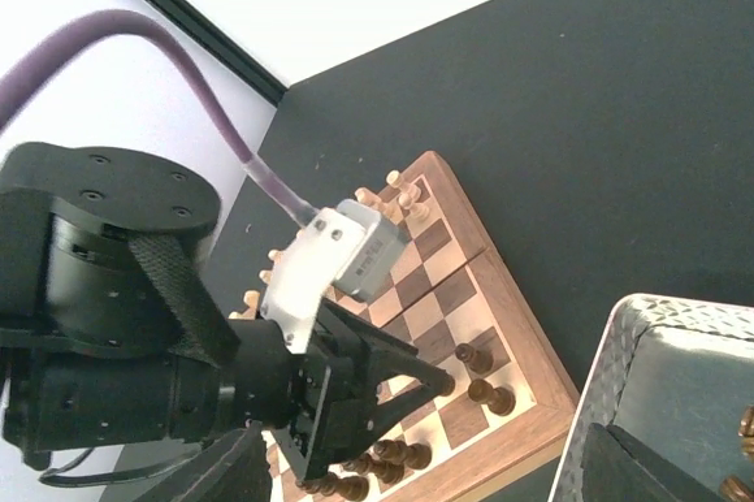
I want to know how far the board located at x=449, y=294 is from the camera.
375 mm.
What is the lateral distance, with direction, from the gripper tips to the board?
Close to 21 mm to the right.
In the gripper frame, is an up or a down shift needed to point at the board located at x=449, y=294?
Move down.
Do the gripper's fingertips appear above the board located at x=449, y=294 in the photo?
No.
